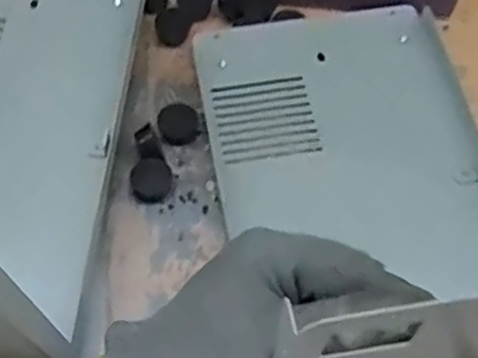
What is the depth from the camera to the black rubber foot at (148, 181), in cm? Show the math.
Edge pixels: (151, 157), (151, 205)
True size parallel to the image plane ≈ 2.9 cm
Size in the image = 205 - 157 = 48 px
Focal length ≈ 690 px
Distance = focal length × true size / size in the image = 690 × 2.9 / 48 = 41.7 cm
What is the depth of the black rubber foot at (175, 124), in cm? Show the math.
Edge pixels: (156, 123), (200, 123)
True size parallel to the image plane ≈ 2.8 cm
Size in the image = 200 - 156 = 44 px
Distance = focal length × true size / size in the image = 690 × 2.8 / 44 = 43.9 cm
